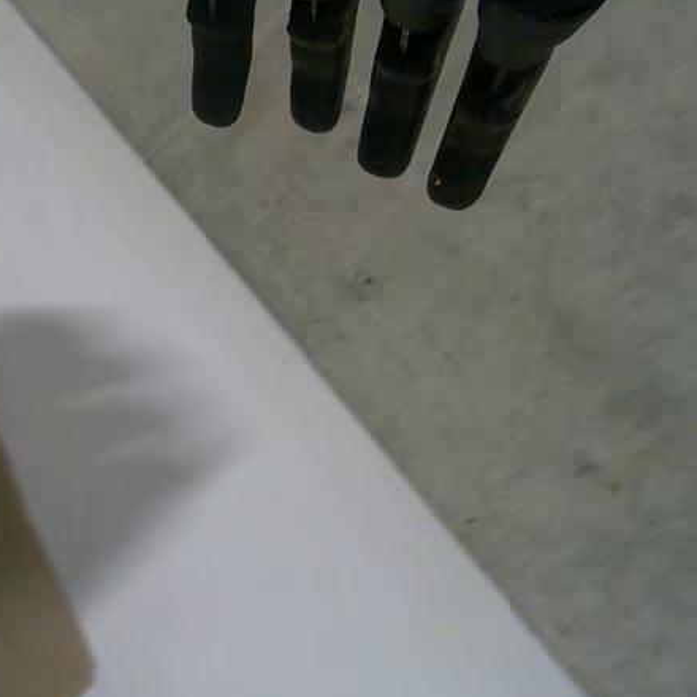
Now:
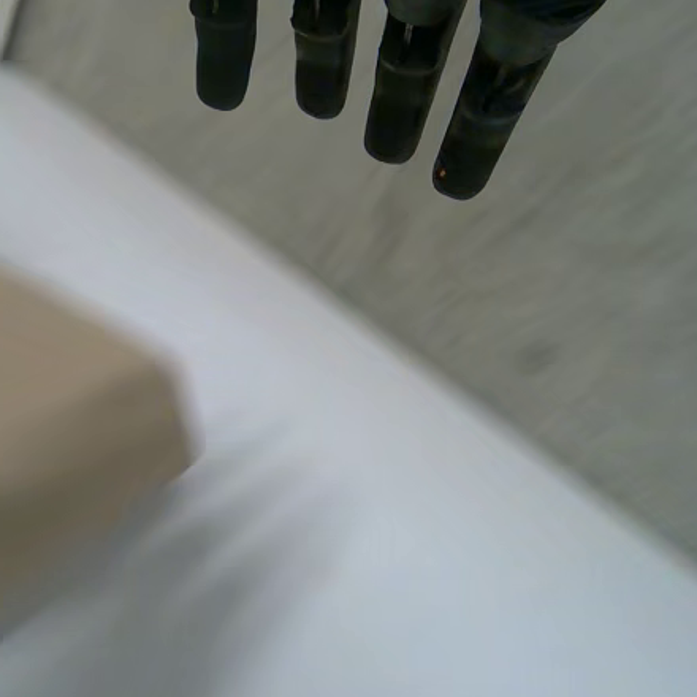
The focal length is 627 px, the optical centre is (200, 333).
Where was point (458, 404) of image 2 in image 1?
[266, 323]
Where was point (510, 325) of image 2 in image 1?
[344, 245]
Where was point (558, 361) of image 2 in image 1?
[383, 295]
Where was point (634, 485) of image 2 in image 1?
[425, 447]
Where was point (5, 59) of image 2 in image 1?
out of view
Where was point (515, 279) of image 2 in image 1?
[362, 192]
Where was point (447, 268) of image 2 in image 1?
[293, 165]
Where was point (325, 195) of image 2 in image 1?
[180, 51]
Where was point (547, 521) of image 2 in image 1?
[328, 460]
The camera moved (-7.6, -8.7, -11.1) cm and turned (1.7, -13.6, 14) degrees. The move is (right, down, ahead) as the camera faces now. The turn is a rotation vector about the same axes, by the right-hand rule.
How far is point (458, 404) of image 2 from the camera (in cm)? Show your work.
Same point in image 1: (266, 323)
Lens distortion: small
With the camera's turn undone = (266, 323) rotated by (-1.7, 13.6, -14) degrees = (419, 306)
Shift in y = 306 − 404 = -98 px
Pixels from centre = 306 − 333 = -27 px
Depth = (focal length × move down − pixels from centre × move ahead) / shift = (627 × (-8.7) − (-27) × (-11.1)) / (-98) = (-5454.9 − 299.7) / (-98) = -5754.6 / (-98) = 58.7 cm
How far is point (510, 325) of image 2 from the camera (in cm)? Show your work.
Same point in image 1: (344, 245)
Lens distortion: small
With the camera's turn undone = (344, 245) rotated by (-1.7, 13.6, -14) degrees = (484, 203)
Shift in y = 203 − 325 = -122 px
Pixels from centre = 203 − 333 = -130 px
Depth = (focal length × move down − pixels from centre × move ahead) / shift = (627 × (-8.7) − (-130) × (-11.1)) / (-122) = (-5454.9 − 1443) / (-122) = -6897.9 / (-122) = 56.5 cm
